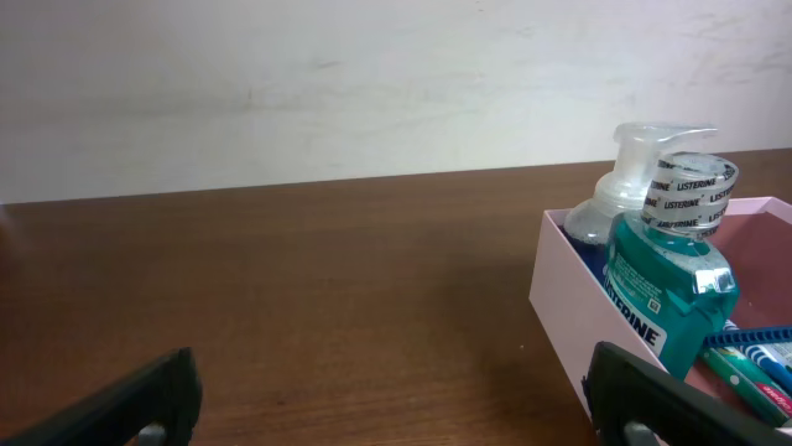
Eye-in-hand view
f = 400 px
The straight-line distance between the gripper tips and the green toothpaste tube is 30.1 centimetres.
